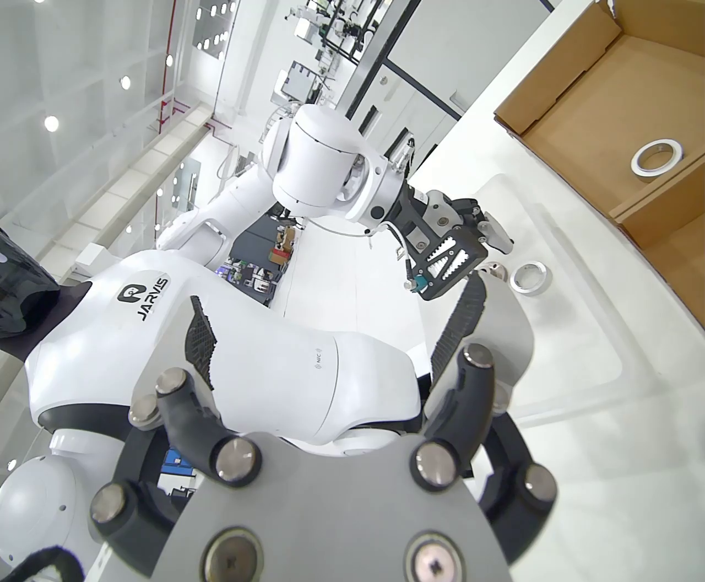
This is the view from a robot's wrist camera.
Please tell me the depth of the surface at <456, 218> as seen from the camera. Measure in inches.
11.7 in
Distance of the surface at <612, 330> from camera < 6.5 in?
no
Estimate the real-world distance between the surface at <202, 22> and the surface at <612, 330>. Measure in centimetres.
690.7 cm
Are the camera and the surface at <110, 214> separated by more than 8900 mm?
no
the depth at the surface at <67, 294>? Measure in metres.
0.389 m
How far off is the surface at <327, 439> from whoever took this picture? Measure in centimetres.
47.8 cm
